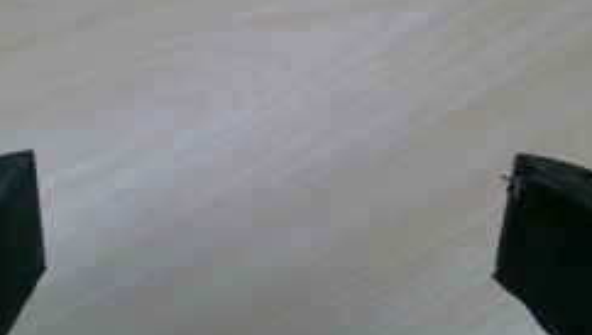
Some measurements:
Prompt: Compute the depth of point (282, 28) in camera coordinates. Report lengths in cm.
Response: Its depth is about 20.7 centimetres.

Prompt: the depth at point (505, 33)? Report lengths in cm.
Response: Roughly 22.0 centimetres.

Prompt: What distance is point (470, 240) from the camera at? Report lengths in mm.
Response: Close to 176 millimetres.

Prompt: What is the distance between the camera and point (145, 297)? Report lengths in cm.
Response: It's roughly 15.3 centimetres from the lens.

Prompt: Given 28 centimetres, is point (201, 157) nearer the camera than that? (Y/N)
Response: Y

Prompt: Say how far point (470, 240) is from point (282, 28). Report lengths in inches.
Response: Close to 4.0 inches.

